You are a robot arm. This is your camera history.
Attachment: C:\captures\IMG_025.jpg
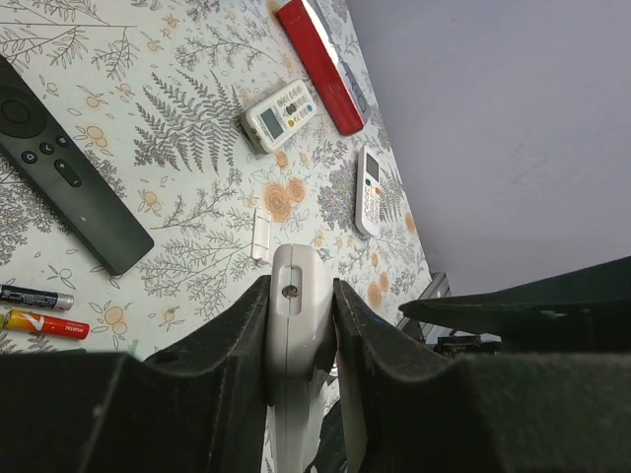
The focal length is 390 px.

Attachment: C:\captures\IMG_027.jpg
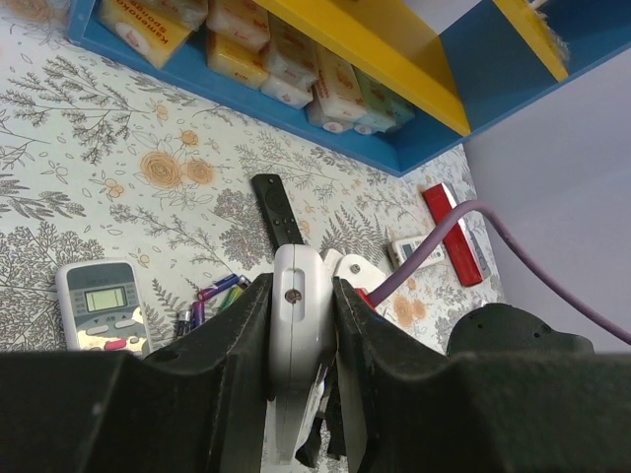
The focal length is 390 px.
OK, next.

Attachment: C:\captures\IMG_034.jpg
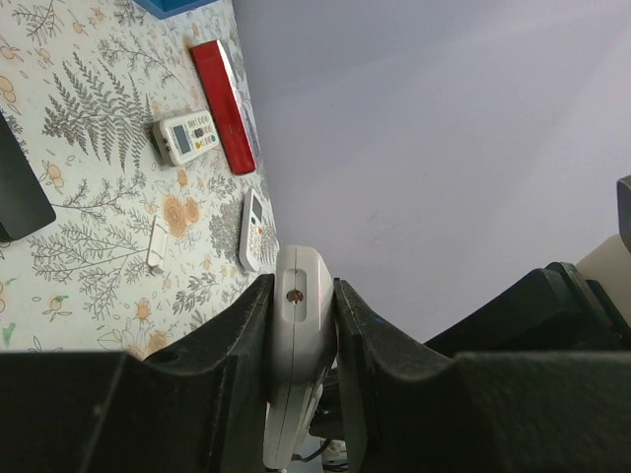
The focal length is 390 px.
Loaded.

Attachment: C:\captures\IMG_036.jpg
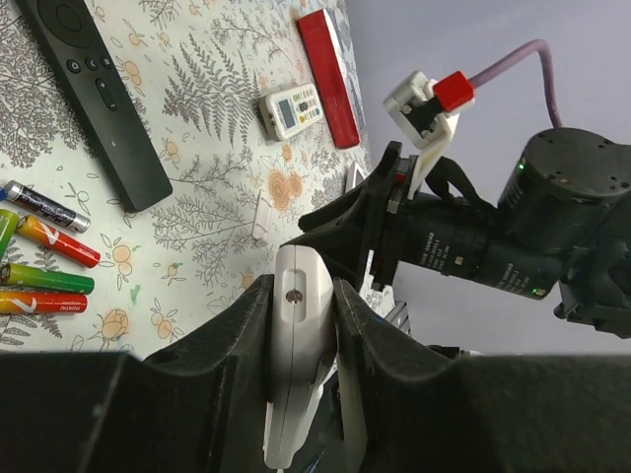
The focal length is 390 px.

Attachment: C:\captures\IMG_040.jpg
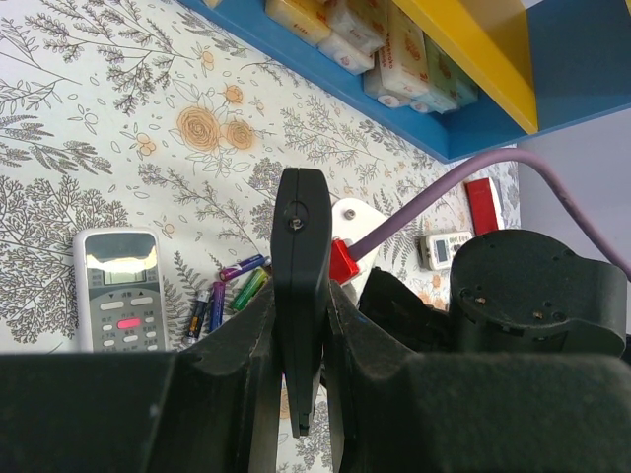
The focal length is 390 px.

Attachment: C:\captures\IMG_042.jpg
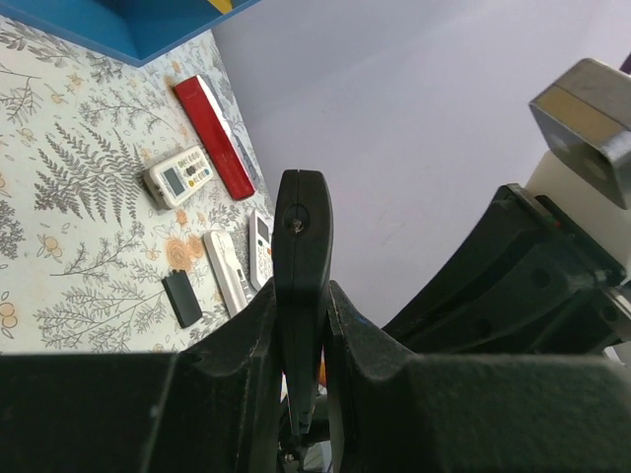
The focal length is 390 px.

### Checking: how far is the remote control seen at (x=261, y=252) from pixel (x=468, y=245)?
446 mm

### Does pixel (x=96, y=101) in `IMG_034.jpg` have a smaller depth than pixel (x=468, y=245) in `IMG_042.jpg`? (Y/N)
N

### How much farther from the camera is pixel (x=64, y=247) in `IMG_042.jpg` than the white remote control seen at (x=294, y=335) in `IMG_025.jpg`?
185 mm

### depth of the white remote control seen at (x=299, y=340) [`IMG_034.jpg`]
109 mm

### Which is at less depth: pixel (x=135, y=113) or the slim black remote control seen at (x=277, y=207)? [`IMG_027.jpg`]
Pixel (x=135, y=113)

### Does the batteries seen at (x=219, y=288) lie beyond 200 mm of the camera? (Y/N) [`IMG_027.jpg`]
Y

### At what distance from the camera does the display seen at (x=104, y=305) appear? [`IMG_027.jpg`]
277 mm

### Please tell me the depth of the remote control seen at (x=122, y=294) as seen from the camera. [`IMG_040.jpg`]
255 mm

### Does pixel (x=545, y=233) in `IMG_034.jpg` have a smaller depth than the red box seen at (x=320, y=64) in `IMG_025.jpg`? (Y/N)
N

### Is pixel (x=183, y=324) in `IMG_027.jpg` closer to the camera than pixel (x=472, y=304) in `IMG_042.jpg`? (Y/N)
N

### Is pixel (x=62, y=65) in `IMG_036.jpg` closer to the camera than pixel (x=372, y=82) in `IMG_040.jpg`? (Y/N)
Y

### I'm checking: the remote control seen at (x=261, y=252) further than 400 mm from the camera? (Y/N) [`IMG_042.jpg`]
Y

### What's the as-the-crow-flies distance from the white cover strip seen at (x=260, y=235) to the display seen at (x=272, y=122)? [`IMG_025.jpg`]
121 mm

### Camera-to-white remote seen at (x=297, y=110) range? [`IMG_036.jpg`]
441 mm

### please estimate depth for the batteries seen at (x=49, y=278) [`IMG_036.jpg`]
195 mm

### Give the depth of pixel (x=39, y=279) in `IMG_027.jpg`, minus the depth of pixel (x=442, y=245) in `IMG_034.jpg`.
-497 mm

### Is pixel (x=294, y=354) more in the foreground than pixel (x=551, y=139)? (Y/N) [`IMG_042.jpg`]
Y

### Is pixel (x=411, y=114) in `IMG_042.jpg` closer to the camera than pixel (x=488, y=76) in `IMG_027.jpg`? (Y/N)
N

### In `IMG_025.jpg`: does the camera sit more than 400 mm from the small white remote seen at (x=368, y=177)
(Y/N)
Y

